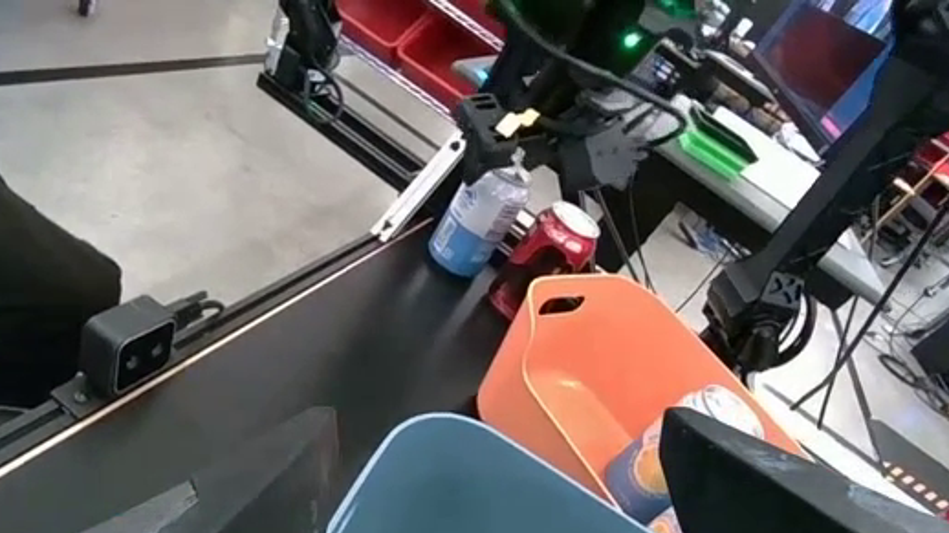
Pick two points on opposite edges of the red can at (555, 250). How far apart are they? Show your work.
Real size ≈ 12.7 cm
Endpoints: (510, 317), (583, 211)
Apparent size = √((583 − 510)² + (317 − 211)²) = 129 px
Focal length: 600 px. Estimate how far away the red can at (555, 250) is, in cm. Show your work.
Distance = focal length × real size / apparent size = 600 × 12.7 / 129 = 59.1 cm
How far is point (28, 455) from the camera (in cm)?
32.0
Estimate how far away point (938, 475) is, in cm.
289.7
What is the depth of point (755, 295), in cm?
59.1
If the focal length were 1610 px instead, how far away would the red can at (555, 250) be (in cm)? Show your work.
Distance = focal length × real size / apparent size = 1610 × 12.7 / 129 = 158.5 cm
